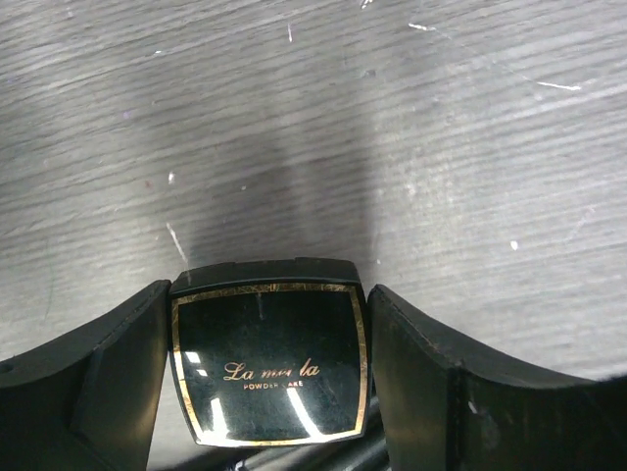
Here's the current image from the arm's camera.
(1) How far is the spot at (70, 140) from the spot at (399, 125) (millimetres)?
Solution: ~114 mm
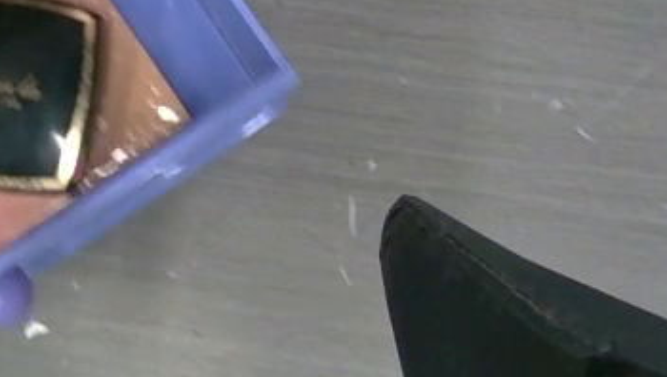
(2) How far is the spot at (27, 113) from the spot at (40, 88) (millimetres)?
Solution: ~9 mm
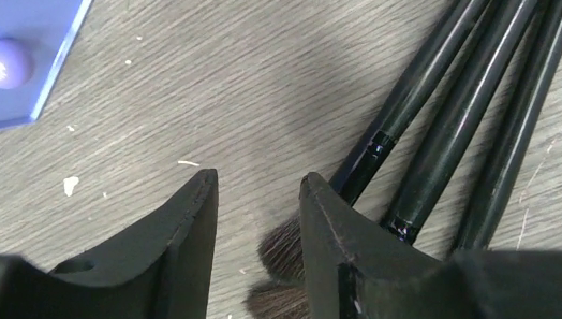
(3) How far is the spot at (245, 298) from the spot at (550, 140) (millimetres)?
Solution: ~133 mm
